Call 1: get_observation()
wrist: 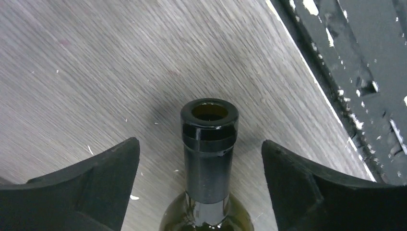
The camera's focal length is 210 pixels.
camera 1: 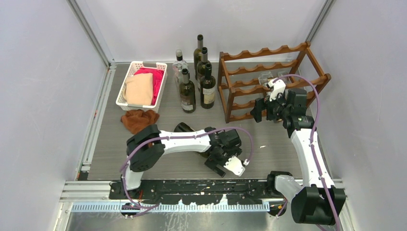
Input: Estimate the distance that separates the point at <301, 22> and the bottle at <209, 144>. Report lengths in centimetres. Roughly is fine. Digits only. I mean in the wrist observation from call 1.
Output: 8
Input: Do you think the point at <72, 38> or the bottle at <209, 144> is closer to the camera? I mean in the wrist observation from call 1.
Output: bottle at <209, 144>
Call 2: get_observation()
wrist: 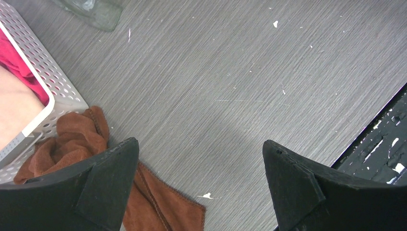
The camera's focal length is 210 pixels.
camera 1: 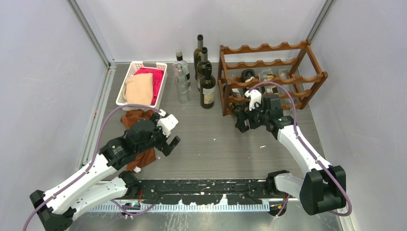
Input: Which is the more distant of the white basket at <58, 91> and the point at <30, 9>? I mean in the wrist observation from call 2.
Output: point at <30, 9>
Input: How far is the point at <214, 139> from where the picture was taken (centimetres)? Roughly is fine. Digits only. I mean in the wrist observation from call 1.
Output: 10
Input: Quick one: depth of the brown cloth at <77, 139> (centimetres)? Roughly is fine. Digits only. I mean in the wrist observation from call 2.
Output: 30
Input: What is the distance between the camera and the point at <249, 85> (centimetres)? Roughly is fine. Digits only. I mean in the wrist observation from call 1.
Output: 13
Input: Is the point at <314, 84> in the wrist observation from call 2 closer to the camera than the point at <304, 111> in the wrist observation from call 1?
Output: no
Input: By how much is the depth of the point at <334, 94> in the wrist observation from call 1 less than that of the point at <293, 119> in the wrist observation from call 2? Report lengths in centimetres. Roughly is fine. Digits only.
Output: 17
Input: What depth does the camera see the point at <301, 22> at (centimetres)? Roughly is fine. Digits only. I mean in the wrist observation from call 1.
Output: 11
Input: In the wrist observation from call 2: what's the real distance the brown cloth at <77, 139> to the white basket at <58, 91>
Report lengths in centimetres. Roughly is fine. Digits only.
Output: 8
